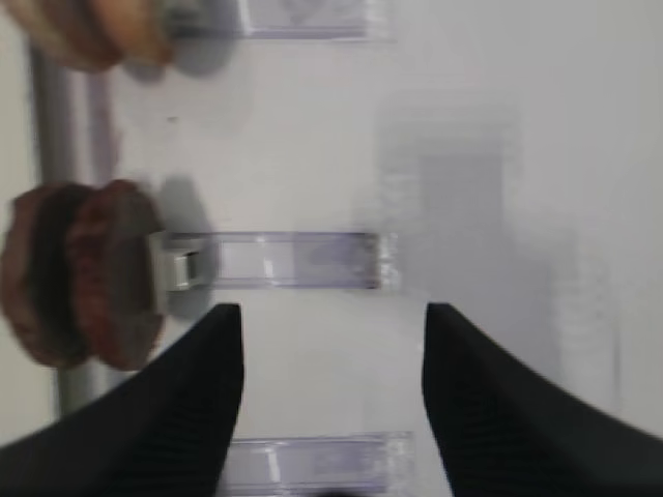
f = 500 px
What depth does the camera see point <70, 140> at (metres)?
0.290 metres from the camera.
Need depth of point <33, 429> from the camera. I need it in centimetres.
Maybe 29.6 centimetres.
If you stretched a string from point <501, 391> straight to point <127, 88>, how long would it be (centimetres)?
Straight line: 27.5 centimetres.
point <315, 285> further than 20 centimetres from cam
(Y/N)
Y
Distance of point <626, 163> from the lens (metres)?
Roughly 0.305 metres.
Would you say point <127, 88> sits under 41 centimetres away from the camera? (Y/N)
Y
